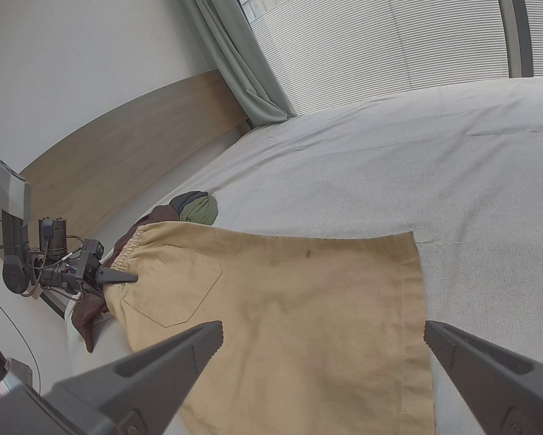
As far as I can tell, point (429, 106) is 0.530 m from the camera.
As far as I can tell, point (335, 55) is 0.974 m from the camera.
As far as I can tell, point (429, 151) is 0.338 m from the camera.
As far as I can tell, point (442, 262) is 0.176 m from the camera.
As far as I can tell, point (374, 238) is 0.233 m from the camera.
As far as I can tell, point (242, 110) is 1.413 m from the camera.
The estimated distance from point (429, 106) to point (478, 91) is 0.242 m.
The z-distance from the camera to point (478, 91) is 0.477 m.
